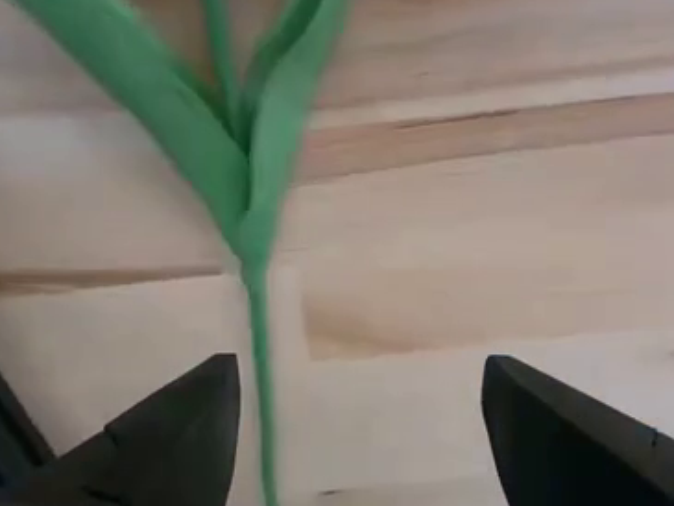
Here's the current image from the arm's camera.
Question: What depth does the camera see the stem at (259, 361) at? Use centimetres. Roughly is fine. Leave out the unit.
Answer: 22

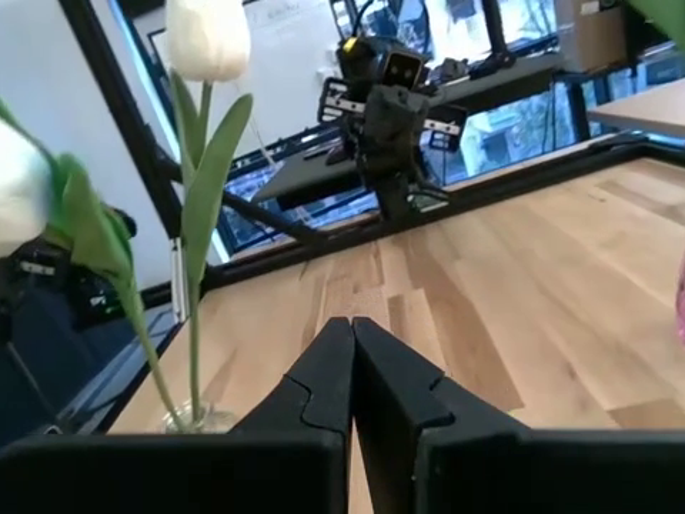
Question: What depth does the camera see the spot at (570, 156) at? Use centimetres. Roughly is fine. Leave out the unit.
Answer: 78

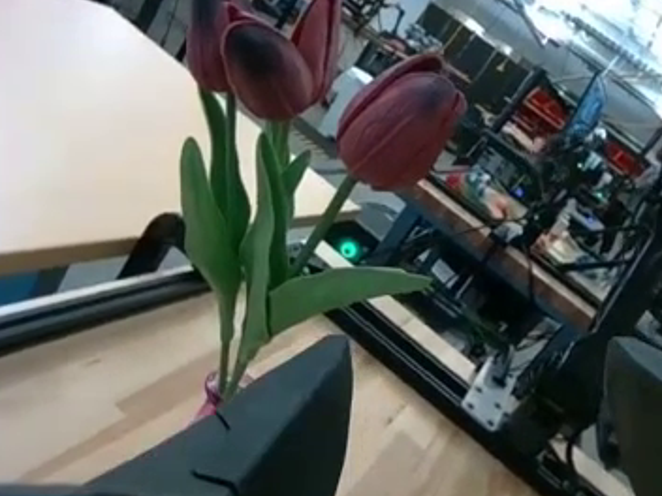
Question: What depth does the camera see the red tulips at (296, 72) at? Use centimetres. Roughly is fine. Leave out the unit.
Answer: 23

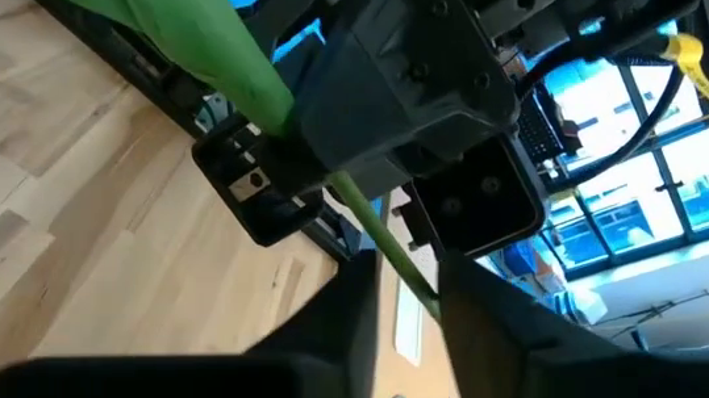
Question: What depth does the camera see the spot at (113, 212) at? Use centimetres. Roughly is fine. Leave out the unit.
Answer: 46

